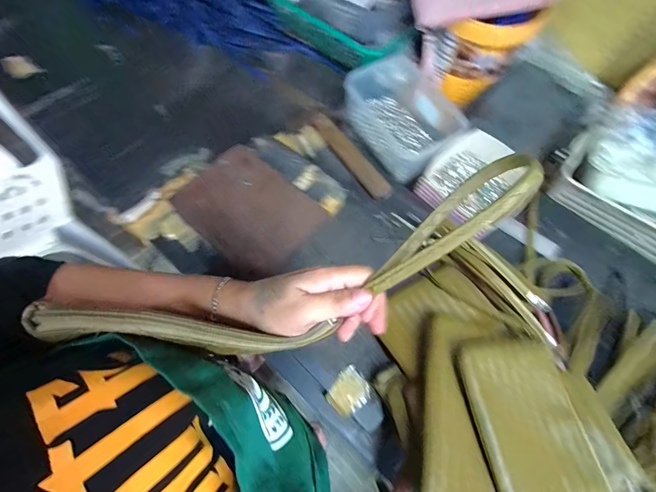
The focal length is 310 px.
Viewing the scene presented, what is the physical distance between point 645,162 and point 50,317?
71.9cm

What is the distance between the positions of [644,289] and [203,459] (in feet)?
2.04

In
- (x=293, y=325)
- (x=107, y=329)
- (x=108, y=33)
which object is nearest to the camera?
(x=107, y=329)

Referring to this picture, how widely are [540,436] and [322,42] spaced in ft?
2.43

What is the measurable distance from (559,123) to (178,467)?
2.412 ft

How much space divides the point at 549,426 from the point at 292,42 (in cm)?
78.4

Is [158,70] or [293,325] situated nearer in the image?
[293,325]

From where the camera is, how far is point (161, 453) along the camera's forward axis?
17.7cm

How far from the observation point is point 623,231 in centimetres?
48.5

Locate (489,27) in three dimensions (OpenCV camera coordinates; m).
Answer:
(0.260, -0.352, 0.503)

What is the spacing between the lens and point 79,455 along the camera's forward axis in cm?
15.1

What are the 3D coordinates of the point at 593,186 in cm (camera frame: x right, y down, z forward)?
(40.3, -9.0, 47.4)

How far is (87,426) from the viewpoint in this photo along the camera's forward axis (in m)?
0.16

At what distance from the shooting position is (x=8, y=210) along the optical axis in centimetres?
97.4

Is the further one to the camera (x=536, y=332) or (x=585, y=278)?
(x=585, y=278)

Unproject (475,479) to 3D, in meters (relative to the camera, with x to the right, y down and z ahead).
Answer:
(0.126, 0.201, 0.269)

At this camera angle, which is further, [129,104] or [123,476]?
[129,104]

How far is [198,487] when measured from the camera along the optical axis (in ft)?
0.62

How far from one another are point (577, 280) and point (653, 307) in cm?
11.5

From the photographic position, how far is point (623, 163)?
483 mm

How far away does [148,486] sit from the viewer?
0.544 feet

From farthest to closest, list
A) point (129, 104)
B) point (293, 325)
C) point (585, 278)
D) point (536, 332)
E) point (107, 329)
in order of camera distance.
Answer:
1. point (129, 104)
2. point (585, 278)
3. point (536, 332)
4. point (293, 325)
5. point (107, 329)

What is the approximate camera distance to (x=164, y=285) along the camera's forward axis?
0.26m
